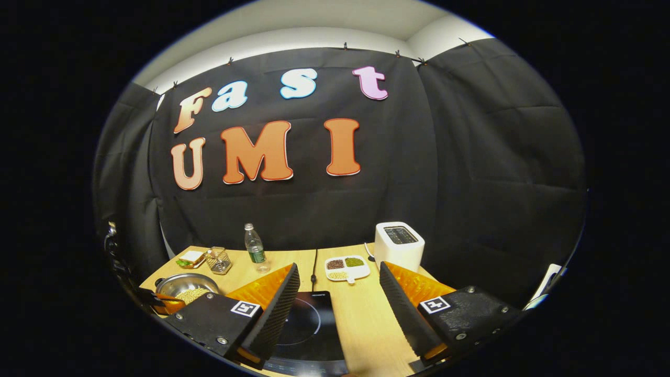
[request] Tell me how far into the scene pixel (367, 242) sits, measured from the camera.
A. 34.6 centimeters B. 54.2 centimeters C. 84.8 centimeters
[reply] C
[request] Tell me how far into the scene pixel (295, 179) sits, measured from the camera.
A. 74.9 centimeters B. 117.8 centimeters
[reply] A
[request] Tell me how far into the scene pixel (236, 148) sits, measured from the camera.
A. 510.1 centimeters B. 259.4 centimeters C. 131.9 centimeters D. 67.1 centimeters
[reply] D
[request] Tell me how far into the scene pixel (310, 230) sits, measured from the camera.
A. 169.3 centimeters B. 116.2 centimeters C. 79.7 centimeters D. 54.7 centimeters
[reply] C
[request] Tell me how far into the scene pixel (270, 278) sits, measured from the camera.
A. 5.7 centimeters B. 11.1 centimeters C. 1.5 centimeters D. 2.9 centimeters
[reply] B
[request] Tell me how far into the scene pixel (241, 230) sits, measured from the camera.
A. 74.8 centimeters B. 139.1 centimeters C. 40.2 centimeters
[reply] A
